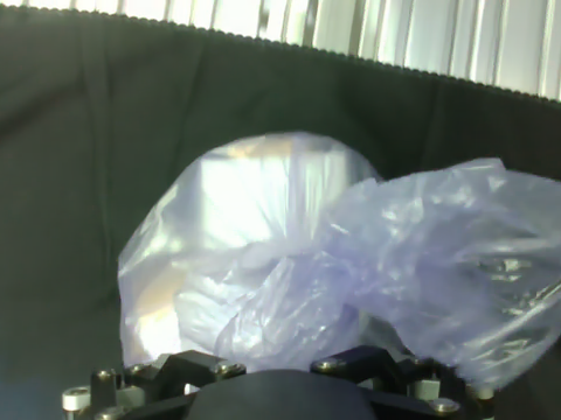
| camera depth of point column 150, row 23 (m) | 0.45 |
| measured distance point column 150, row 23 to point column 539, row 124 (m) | 0.34 |
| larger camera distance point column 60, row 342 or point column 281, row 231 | point column 60, row 342 |
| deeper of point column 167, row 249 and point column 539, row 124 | point column 539, row 124 |
